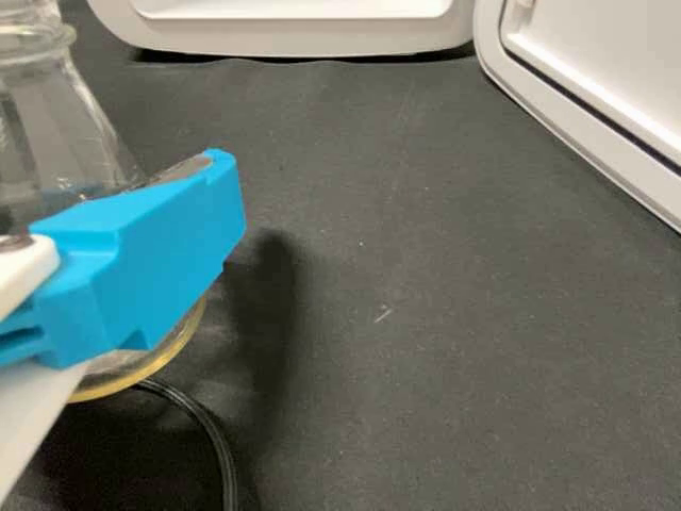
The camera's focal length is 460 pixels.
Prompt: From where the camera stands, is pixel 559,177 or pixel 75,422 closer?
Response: Pixel 75,422.

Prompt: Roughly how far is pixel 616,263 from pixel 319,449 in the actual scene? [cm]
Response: 15.1 centimetres.

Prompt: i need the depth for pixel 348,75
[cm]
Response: 32.1 centimetres.

